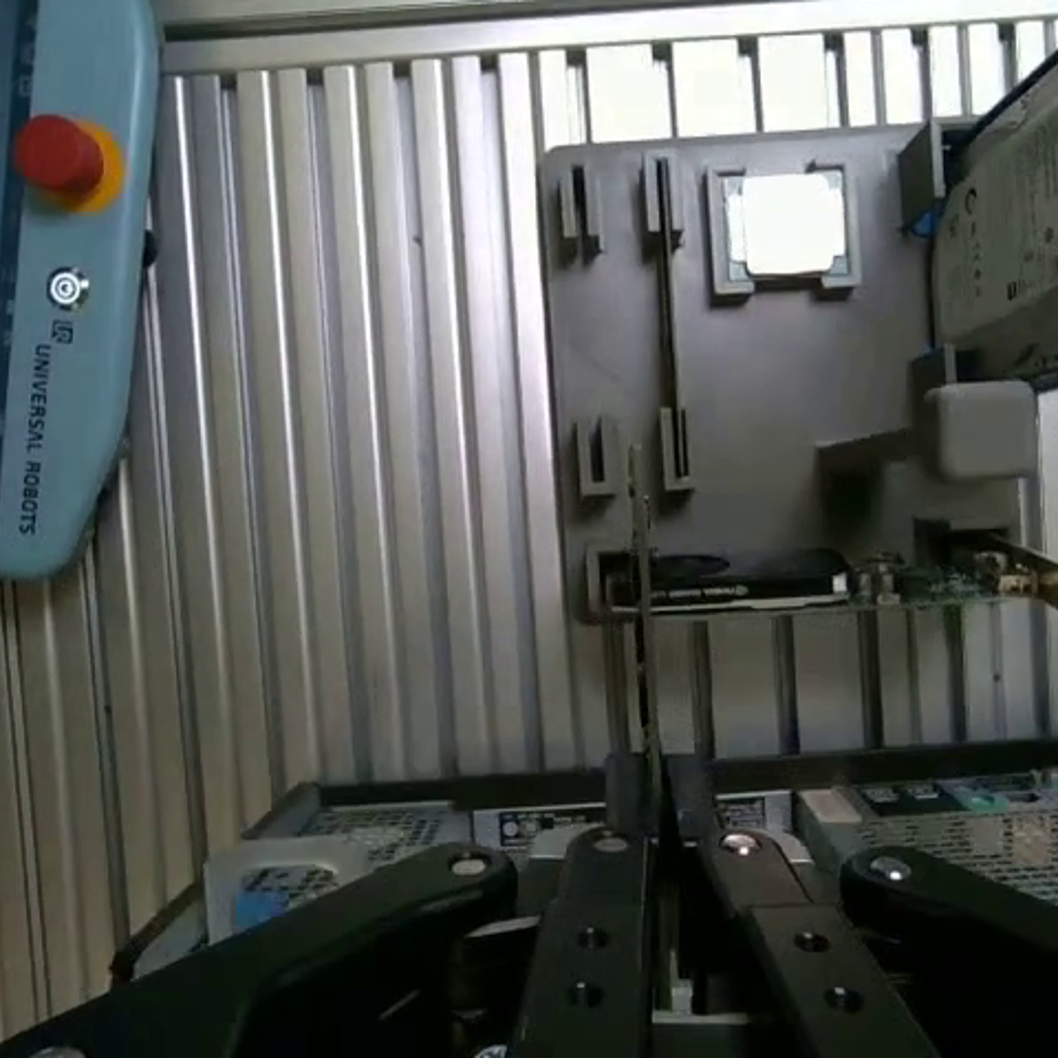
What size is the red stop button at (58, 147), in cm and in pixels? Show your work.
True size ≈ 2.9 cm
Opposite edges: (58, 115), (58, 192)
Apparent size = 192 - 115 = 77 px
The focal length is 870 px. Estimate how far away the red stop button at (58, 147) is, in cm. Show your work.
Depth = focal length * true size / apparent size = 870 * 2.9 / 77 = 32.8 cm
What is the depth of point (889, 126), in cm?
39.2
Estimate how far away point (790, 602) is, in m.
0.322
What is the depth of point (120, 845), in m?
0.402
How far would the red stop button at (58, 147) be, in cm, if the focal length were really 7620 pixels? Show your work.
Depth = focal length * true size / apparent size = 7620 * 2.9 / 77 = 287.0 cm
